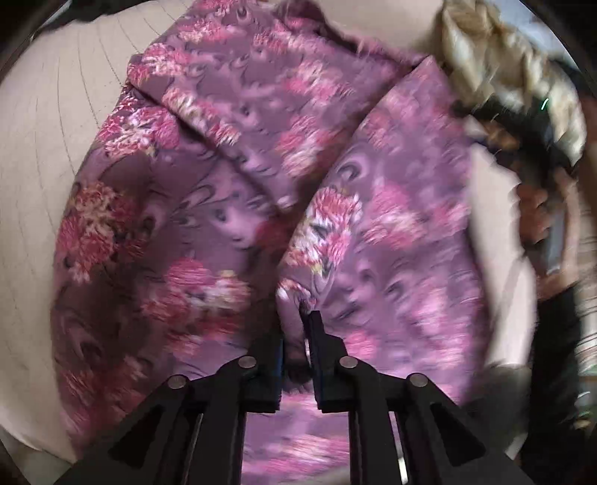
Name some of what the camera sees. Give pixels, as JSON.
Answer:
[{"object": "pale pink quilted seat", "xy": [44, 149]}]

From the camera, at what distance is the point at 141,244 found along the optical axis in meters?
0.112

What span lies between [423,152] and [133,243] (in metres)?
0.217

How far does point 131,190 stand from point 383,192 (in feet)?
0.520

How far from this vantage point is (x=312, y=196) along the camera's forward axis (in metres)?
0.144

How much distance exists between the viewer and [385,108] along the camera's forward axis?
0.461 ft

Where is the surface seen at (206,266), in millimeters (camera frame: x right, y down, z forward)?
(-49, 6, 120)

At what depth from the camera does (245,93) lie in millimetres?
140

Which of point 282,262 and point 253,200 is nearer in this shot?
point 282,262

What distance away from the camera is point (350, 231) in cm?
11.7

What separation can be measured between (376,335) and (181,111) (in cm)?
19.5

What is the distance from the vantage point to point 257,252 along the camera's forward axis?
12.9cm

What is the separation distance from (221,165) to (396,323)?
0.150 m

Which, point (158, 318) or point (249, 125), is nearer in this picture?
point (158, 318)

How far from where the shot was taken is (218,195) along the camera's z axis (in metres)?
0.127

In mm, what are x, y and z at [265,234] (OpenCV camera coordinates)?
(-17, -12, 132)

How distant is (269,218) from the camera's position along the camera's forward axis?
134 mm
